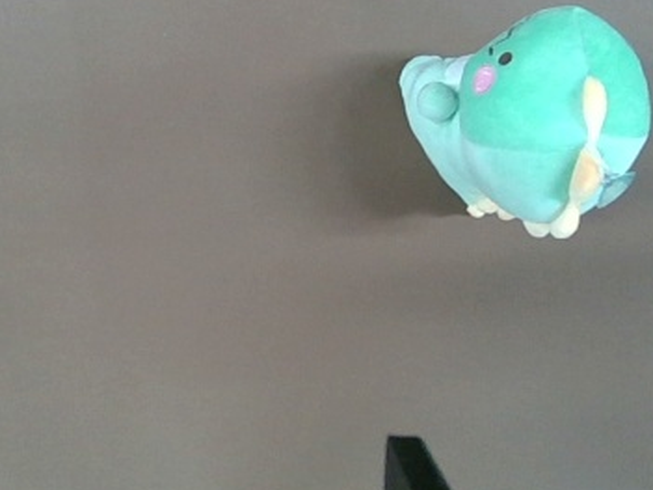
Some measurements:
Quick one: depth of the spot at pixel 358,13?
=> approximately 54.8 centimeters
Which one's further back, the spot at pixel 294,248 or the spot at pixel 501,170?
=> the spot at pixel 294,248
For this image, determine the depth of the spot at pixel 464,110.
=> approximately 45.5 centimeters
